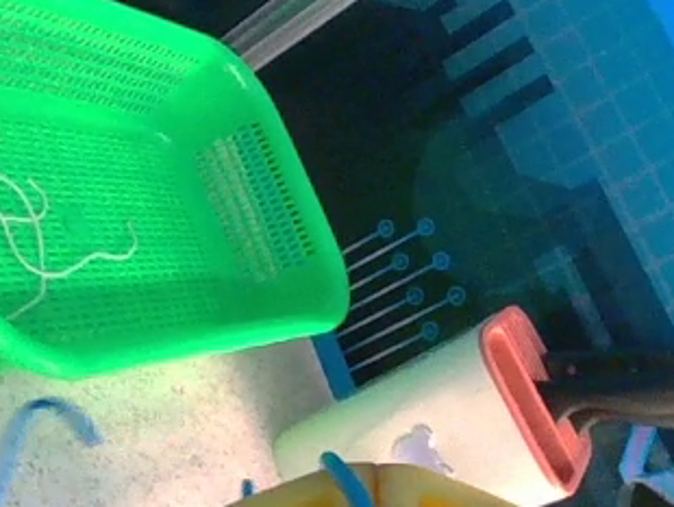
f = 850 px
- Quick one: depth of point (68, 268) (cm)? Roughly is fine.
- about 58 cm
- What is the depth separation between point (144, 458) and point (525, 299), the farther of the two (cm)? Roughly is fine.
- about 20 cm
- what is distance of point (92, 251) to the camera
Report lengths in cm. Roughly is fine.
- about 61 cm
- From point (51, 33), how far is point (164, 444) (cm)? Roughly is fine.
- about 29 cm
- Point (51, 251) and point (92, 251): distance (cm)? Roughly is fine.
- about 4 cm
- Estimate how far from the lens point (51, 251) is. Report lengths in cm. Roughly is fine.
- about 58 cm
